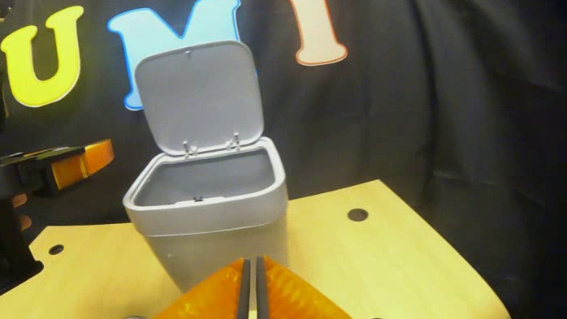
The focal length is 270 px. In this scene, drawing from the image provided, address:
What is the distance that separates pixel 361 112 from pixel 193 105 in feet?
1.792

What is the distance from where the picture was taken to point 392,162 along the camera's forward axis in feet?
2.794

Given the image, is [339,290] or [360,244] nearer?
[339,290]

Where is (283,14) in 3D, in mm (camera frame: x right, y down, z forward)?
(9, -439, 596)

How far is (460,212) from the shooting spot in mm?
780

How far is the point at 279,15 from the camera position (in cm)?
59.5

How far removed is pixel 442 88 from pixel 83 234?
1229 millimetres

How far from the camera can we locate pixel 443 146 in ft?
2.566

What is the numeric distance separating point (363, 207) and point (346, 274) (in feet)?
0.904

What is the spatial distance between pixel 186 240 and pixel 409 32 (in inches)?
34.94

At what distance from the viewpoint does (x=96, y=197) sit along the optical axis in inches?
23.63

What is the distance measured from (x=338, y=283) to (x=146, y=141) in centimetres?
58.3

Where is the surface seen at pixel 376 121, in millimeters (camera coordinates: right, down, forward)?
(297, -133, 779)

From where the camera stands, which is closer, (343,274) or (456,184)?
(343,274)

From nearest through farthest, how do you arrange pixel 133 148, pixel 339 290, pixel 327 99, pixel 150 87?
pixel 150 87, pixel 339 290, pixel 133 148, pixel 327 99

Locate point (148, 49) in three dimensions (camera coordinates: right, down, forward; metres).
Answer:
(-0.322, -0.301, 0.514)

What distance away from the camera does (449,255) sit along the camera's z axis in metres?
0.468

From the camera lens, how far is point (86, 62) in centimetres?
46.7

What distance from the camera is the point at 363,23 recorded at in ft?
2.189

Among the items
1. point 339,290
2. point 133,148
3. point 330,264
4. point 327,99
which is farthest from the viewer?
point 327,99

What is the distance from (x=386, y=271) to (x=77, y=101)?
2.800 feet

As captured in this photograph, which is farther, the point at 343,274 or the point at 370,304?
the point at 343,274

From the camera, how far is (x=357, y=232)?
0.605 metres
